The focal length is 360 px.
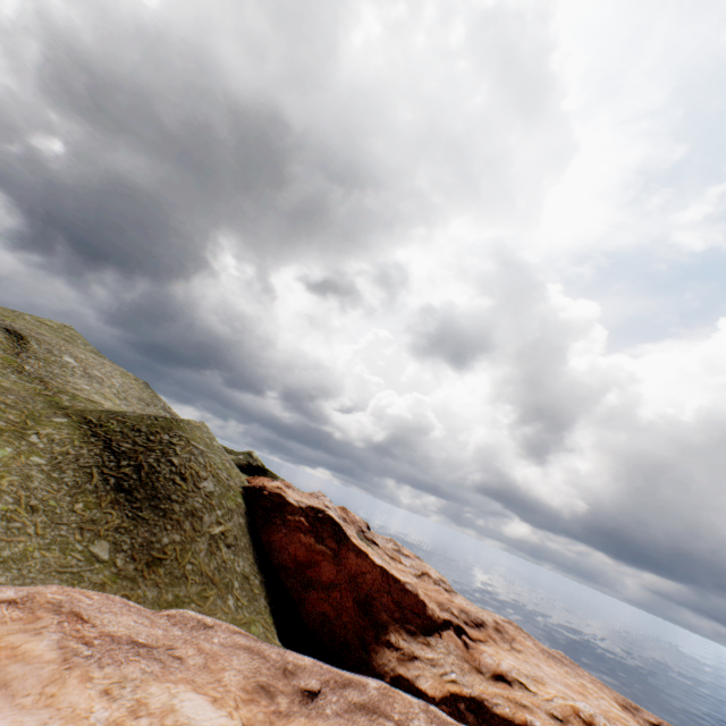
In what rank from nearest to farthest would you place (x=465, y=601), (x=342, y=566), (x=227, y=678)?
(x=227, y=678), (x=342, y=566), (x=465, y=601)

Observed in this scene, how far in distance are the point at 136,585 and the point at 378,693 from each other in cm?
1608

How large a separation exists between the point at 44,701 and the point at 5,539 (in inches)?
430

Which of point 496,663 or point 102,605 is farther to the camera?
point 496,663

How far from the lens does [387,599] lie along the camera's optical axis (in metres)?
35.8

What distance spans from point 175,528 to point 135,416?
1437cm

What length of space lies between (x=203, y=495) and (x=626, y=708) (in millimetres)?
55545

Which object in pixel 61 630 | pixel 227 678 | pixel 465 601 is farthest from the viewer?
pixel 465 601

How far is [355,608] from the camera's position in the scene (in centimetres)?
3291

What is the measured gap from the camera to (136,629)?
1827 cm

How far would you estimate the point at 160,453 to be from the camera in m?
33.2

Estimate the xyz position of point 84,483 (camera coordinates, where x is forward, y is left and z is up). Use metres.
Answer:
(26.88, 20.62, -8.94)

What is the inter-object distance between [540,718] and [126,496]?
3749cm

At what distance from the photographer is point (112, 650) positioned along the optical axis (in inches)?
642

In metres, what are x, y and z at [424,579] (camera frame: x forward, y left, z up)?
(53.19, -9.06, -31.66)

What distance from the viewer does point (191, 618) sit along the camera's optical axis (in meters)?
21.1

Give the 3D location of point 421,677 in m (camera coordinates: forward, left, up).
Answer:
(30.42, -4.90, -26.38)

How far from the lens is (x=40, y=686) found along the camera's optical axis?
1348cm

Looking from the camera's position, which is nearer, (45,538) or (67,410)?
(45,538)

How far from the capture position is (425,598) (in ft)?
131

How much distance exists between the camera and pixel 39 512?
74.6 feet

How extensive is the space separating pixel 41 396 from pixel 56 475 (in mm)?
16730

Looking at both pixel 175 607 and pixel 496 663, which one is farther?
pixel 496 663
